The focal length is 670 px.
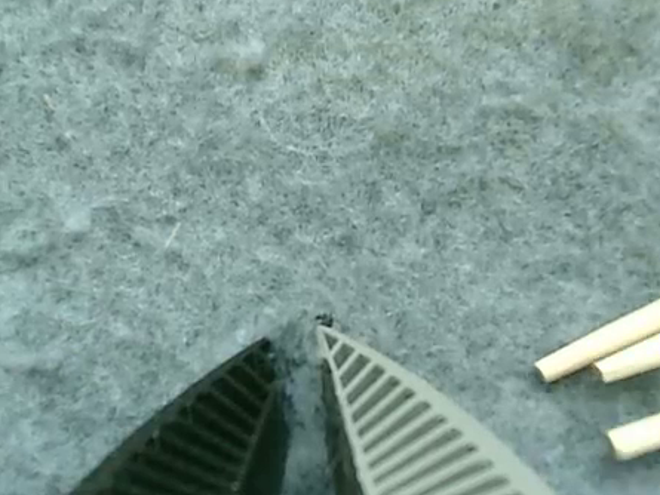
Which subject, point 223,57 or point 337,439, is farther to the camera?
point 223,57

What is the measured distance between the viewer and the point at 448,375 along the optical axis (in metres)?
0.130

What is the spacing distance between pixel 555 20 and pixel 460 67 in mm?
20

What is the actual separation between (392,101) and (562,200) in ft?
0.126

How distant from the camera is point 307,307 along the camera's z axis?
0.133 m

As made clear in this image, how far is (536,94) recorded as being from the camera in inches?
5.13

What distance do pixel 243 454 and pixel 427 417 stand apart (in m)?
0.027

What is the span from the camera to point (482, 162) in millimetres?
131

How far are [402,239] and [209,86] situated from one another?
0.164ft

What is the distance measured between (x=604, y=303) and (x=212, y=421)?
0.076 m

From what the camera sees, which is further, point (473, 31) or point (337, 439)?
point (473, 31)

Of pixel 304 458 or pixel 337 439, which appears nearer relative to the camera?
pixel 337 439

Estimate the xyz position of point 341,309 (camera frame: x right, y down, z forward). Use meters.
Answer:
(0.002, 0.012, 0.132)

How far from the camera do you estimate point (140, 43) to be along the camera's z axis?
138 millimetres

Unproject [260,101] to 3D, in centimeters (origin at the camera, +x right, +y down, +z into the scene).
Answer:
(-1.4, -3.0, 13.5)

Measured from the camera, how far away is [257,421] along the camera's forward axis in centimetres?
10.6

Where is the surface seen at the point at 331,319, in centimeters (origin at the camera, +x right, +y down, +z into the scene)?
(0.0, 1.4, 13.2)

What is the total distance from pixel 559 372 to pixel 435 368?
2.3 centimetres

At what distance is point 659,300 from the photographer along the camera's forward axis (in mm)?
127

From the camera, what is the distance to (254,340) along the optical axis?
0.435 feet

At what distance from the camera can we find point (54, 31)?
0.140m
